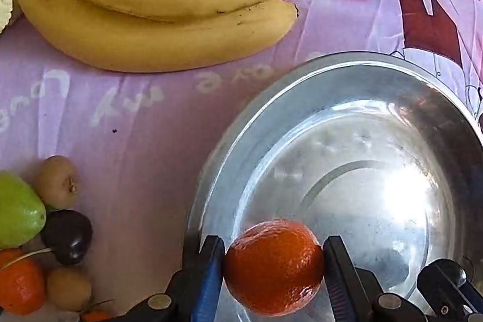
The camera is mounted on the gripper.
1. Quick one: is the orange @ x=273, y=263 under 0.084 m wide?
Yep
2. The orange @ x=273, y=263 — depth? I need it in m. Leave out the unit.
0.103
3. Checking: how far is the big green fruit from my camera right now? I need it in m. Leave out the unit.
0.105
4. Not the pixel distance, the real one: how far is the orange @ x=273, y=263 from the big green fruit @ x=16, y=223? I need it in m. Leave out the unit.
0.120
